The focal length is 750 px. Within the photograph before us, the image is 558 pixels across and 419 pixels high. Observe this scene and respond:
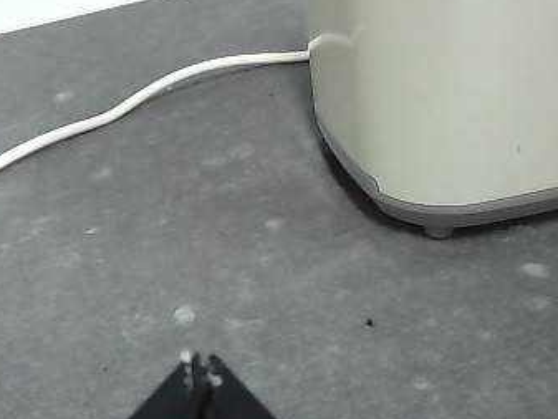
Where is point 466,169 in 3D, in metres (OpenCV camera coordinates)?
(0.076, -0.016, 0.319)

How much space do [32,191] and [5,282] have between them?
0.293 ft

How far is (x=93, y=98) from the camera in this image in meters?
0.545

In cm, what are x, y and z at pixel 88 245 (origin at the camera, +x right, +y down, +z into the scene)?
(-9.8, 1.9, 38.1)

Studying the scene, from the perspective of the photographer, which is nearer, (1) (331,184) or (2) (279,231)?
(2) (279,231)

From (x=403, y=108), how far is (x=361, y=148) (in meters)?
0.037

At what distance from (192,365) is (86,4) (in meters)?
0.667

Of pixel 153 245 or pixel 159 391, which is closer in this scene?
pixel 159 391

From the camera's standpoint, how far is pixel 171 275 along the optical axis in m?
0.350

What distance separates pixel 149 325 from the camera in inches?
12.71

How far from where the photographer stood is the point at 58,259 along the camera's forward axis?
374 mm

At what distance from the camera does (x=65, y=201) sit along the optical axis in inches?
16.65

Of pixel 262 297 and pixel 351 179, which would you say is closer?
pixel 262 297

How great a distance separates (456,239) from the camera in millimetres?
346

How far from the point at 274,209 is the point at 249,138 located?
0.276 feet

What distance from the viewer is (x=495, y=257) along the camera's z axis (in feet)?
1.091

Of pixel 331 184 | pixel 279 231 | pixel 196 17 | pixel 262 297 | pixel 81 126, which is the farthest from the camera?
pixel 196 17

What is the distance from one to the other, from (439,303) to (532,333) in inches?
1.43

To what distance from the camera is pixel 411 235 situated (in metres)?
0.353

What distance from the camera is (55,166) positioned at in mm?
461

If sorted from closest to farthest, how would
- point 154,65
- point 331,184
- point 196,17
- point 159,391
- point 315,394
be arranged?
point 159,391, point 315,394, point 331,184, point 154,65, point 196,17

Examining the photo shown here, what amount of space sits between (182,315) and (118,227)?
8.7cm

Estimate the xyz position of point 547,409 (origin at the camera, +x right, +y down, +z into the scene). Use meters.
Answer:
(0.089, 0.067, 0.262)
